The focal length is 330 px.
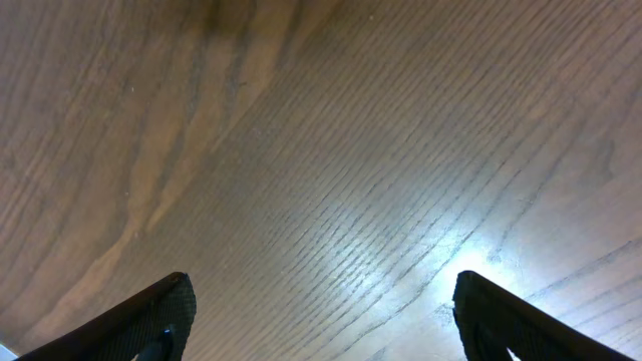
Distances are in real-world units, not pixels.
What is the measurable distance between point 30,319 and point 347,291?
26.0 cm

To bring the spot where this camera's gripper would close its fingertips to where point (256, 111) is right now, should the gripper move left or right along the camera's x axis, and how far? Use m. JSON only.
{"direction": "left", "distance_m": 0.036}

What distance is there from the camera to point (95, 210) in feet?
0.737

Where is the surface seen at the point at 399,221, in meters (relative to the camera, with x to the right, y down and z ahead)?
(0.051, 0.026, 0.204)

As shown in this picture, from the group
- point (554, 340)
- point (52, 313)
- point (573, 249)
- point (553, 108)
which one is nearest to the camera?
point (554, 340)

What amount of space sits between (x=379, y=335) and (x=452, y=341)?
5.1 cm

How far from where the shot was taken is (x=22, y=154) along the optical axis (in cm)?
21.8

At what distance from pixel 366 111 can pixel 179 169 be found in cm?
12.4

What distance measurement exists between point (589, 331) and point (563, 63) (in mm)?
175

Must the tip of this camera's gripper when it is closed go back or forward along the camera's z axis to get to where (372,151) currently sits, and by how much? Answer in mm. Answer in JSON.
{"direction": "forward", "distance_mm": 98}

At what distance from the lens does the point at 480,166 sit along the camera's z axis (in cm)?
18.9

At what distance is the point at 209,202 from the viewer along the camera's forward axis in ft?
0.701

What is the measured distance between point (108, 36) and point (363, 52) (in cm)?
14.8

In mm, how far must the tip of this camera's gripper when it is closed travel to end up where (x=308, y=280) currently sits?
134

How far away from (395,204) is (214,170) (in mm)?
116

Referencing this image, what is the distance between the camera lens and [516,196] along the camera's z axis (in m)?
0.192

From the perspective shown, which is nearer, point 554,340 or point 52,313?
point 554,340

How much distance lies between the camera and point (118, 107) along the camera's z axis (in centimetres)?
20.1

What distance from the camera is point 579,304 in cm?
20.9

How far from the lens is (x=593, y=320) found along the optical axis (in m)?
0.211

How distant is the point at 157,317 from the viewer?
2.98 inches

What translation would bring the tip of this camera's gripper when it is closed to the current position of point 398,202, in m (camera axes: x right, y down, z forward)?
(0.050, -0.021, 0.106)

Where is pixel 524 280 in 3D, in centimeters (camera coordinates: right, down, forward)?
(13.3, 6.5, 20.8)

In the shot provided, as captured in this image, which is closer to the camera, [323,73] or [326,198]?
[323,73]

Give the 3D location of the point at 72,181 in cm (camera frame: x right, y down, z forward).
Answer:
(-16.7, 0.1, 22.0)

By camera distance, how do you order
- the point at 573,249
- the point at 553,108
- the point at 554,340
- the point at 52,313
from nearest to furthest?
1. the point at 554,340
2. the point at 553,108
3. the point at 573,249
4. the point at 52,313

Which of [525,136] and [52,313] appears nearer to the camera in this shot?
[525,136]
